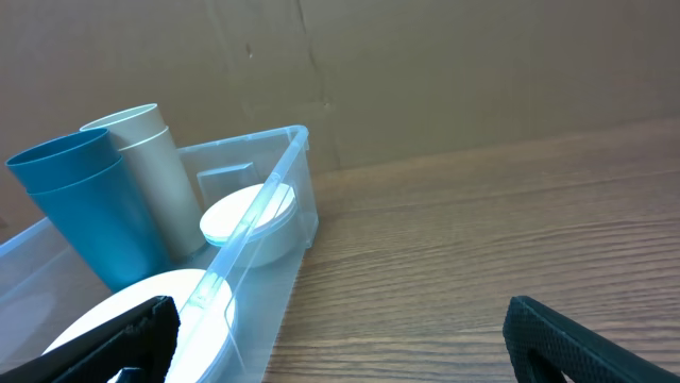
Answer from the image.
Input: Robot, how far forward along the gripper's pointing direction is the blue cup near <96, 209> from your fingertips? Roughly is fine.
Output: 24 cm
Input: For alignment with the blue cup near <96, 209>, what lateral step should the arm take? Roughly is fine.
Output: left: 25 cm
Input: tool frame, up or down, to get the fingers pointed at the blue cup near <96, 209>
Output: down
